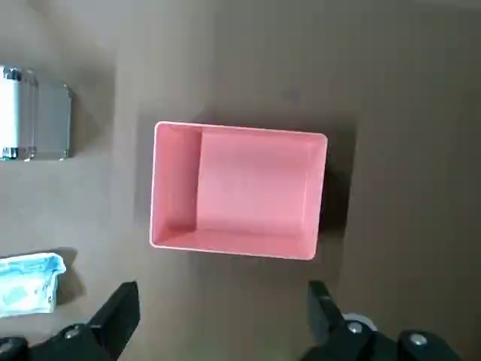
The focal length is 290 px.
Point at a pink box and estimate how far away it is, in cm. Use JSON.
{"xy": [248, 189], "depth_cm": 64.0}
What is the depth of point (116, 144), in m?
0.642
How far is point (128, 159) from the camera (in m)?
0.645
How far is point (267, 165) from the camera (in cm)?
63.4
